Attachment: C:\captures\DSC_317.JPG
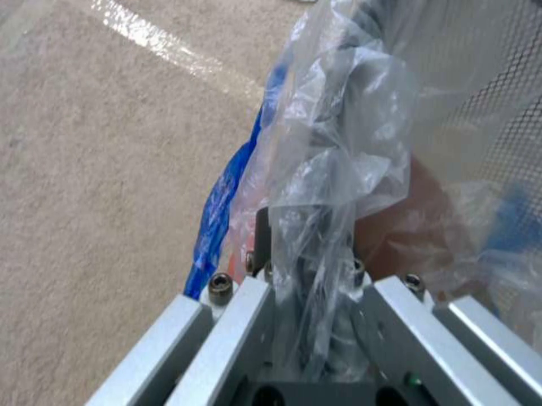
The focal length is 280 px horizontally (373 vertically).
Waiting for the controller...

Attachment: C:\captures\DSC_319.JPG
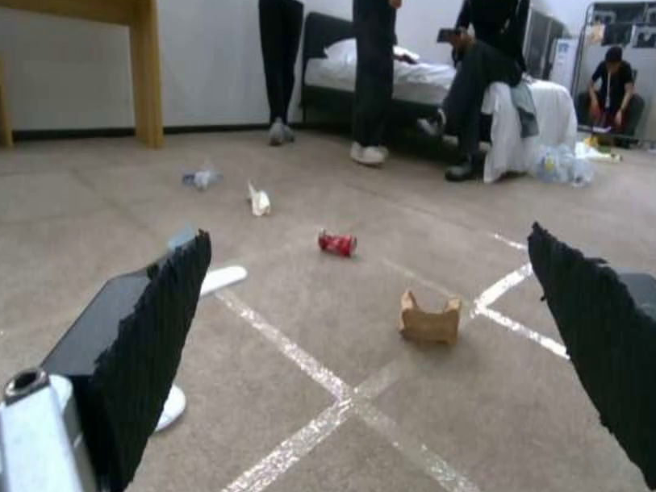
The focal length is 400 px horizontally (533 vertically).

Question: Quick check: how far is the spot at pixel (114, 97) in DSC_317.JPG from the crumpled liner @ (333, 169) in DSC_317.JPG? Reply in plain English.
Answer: distance from the spot at pixel (114, 97) in DSC_317.JPG to the crumpled liner @ (333, 169) in DSC_317.JPG is roughly 451 mm

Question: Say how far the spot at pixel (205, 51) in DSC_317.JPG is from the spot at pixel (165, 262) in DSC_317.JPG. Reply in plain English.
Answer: Taking depth into account, the spot at pixel (205, 51) in DSC_317.JPG and the spot at pixel (165, 262) in DSC_317.JPG are 288 mm apart.

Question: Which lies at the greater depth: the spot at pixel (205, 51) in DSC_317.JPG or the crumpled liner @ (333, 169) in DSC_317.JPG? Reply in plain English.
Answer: As for the spot at pixel (205, 51) in DSC_317.JPG and the crumpled liner @ (333, 169) in DSC_317.JPG, the farther away is the spot at pixel (205, 51) in DSC_317.JPG.

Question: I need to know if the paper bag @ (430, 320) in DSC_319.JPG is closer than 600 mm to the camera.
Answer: No

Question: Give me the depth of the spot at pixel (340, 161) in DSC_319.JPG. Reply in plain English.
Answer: Measured from the camera, the spot at pixel (340, 161) in DSC_319.JPG is 2714 mm away.

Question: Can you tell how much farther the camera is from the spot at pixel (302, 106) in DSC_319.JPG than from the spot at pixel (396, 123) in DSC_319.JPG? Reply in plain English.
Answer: The distance from the camera to the spot at pixel (302, 106) in DSC_319.JPG exceeds that to the spot at pixel (396, 123) in DSC_319.JPG by 698 mm.

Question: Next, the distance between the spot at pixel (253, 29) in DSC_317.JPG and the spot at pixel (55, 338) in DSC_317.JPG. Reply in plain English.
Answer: The Euclidean distance from the spot at pixel (253, 29) in DSC_317.JPG to the spot at pixel (55, 338) in DSC_317.JPG measures 468 mm.

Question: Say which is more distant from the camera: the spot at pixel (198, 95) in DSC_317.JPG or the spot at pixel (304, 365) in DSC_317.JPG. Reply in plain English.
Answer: Comparing the spot at pixel (198, 95) in DSC_317.JPG with the spot at pixel (304, 365) in DSC_317.JPG, the object at greater depth is the spot at pixel (198, 95) in DSC_317.JPG.

